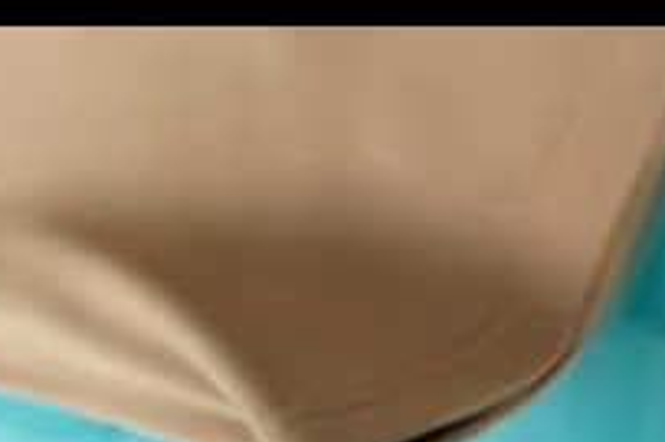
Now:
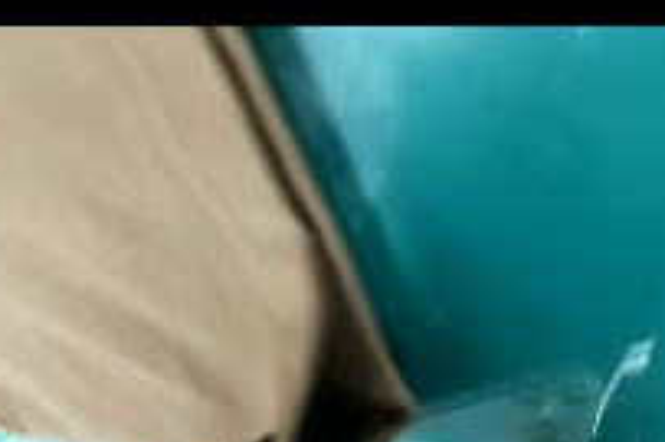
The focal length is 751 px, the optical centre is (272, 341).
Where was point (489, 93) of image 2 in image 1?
out of view
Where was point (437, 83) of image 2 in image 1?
out of view
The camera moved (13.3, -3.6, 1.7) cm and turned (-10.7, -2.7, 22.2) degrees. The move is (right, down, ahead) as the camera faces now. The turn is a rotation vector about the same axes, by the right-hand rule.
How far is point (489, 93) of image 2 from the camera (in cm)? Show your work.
Same point in image 1: out of view, so can't triangulate
Estimated depth ≈ 12.2 cm
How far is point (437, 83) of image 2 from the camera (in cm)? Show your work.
Same point in image 1: out of view, so can't triangulate
Estimated depth ≈ 12.4 cm
